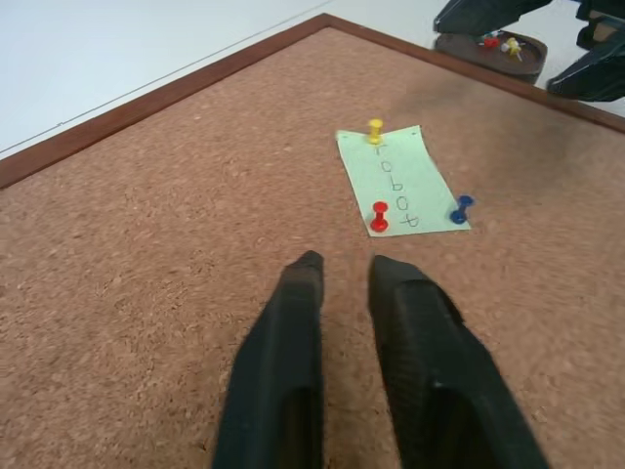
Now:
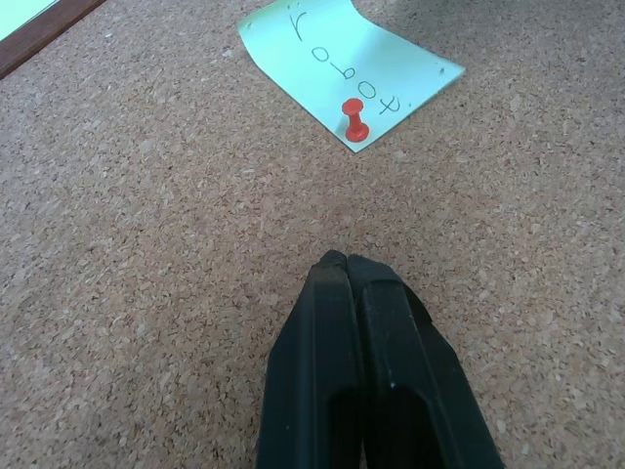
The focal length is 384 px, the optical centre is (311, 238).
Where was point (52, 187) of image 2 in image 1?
[146, 221]
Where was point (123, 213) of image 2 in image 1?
[200, 250]
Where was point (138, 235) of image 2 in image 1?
[210, 269]
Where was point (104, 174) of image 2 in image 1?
[187, 219]
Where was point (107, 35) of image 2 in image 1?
[197, 118]
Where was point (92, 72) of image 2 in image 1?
[182, 143]
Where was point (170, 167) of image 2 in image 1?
[238, 223]
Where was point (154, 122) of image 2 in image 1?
[228, 188]
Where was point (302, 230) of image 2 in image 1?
[332, 286]
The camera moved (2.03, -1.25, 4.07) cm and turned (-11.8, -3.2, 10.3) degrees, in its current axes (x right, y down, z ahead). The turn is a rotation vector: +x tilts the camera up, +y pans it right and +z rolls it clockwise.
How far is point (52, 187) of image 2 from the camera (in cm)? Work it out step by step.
Match in image 1: (146, 221)
Lens distortion: small
Corrected for the turn = (146, 221) rotated by (11.8, 3.2, -10.3) degrees = (160, 170)
Disparity in x = 160 - 52 = 108 px
Pixels from centre = 160 - 311 = -151 px
Depth = (focal length · move right - pixels from centre · move ahead) / disparity = (384 · 2.03 - (-151) · 4.07) / 108 = (779.52 - (-614.57)) / 108 = 1394.09 / 108 = 12.9 cm
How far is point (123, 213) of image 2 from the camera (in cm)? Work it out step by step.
Match in image 1: (200, 250)
Lens distortion: small
Corrected for the turn = (200, 250) rotated by (11.8, 3.2, -10.3) degrees = (219, 189)
Disparity in x = 219 - 123 = 96 px
Pixels from centre = 219 - 311 = -92 px
Depth = (focal length · move right - pixels from centre · move ahead) / disparity = (384 · 2.03 - (-92) · 4.07) / 96 = (779.52 - (-374.44)) / 96 = 1153.96 / 96 = 12.0 cm
